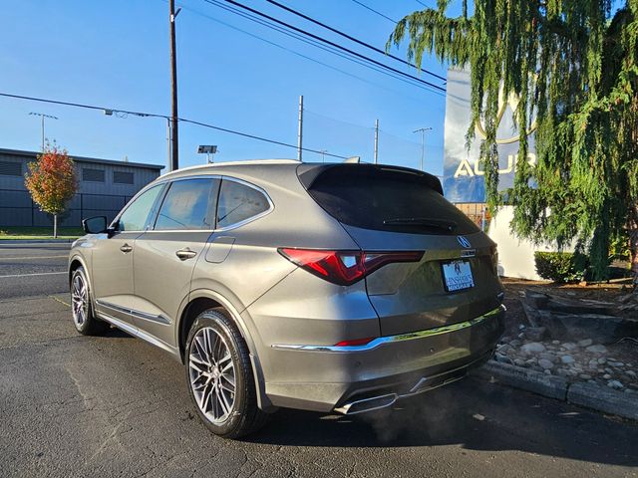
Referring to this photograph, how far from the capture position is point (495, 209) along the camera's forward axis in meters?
6.59

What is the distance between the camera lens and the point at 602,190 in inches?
206

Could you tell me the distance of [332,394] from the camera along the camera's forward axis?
2.36 meters

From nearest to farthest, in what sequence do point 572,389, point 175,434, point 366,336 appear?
point 366,336, point 175,434, point 572,389

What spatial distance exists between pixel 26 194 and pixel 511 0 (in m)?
36.7

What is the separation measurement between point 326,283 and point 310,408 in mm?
708

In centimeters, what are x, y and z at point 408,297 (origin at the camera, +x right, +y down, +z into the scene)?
(50, 32, 249)

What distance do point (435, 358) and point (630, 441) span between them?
155 centimetres

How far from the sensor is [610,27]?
17.6 ft

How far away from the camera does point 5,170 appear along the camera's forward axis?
32.3m

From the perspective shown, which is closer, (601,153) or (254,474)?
(254,474)

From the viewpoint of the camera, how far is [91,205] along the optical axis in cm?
3562

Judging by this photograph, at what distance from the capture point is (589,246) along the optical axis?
587 cm

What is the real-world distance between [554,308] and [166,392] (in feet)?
14.8

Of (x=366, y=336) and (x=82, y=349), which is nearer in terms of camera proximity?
(x=366, y=336)

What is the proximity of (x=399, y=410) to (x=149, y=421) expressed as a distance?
5.94 ft

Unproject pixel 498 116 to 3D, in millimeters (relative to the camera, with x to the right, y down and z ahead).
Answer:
(2382, -1630, 5941)

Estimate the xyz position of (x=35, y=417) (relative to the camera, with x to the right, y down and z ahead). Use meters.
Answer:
(-1.99, 1.25, 3.14)

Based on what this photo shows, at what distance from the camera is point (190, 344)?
10.3 ft

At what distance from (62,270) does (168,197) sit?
8105 millimetres

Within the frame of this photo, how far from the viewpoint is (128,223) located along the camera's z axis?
4457 millimetres

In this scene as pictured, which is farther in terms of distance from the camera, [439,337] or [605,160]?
[605,160]

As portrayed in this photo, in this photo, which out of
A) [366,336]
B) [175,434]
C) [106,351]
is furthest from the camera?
[106,351]
